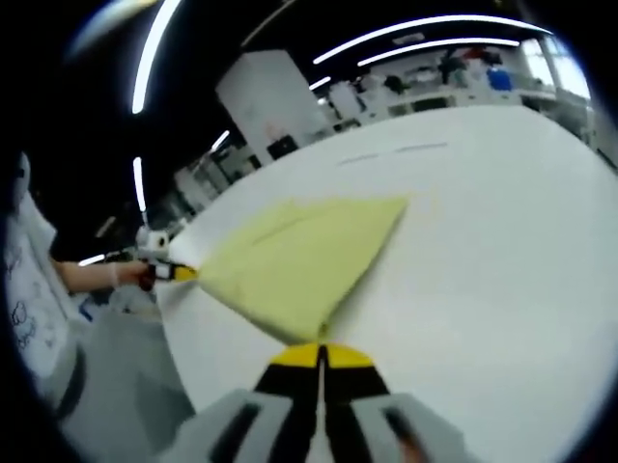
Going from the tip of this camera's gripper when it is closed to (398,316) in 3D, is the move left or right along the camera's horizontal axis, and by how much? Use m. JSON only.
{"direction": "right", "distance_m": 0.047}

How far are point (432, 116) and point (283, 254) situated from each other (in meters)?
0.81

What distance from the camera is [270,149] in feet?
8.48

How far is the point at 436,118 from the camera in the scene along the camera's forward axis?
53.3cm

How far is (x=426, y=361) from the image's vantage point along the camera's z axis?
0.10m

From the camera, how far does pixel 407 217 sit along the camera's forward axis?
0.21 meters

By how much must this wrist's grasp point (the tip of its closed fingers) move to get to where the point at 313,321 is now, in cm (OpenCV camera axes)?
(-1.6, 0.5, 3.4)

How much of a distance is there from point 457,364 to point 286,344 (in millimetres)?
135

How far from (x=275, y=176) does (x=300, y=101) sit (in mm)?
2659

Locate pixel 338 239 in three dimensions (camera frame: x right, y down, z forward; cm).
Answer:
(2.3, -1.2, 23.4)

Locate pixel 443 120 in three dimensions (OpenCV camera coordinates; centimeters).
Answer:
(42.1, -43.8, 48.1)

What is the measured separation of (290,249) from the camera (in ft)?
0.90

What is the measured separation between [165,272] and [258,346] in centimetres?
31.4

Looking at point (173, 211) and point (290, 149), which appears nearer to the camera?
point (290, 149)

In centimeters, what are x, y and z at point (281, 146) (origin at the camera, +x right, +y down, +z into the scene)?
(-51.4, -143.8, 251.0)

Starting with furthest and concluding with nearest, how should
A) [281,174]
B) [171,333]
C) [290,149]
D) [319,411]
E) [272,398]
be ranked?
[290,149] → [281,174] → [171,333] → [319,411] → [272,398]

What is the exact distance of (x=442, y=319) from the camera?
0.11 m

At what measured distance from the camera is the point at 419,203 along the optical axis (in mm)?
222

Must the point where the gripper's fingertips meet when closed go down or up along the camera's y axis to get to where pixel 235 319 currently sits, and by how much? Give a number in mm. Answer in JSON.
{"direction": "down", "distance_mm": 29}

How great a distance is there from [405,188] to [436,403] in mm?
264

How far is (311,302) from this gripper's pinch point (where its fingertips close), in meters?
0.06

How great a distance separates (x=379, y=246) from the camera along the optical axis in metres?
0.20

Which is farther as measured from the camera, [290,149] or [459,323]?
[290,149]

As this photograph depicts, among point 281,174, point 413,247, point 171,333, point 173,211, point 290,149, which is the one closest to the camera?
point 413,247

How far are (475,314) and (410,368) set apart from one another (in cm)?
5.7

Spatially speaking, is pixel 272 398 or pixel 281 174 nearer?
pixel 272 398

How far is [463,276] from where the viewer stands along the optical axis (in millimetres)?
127
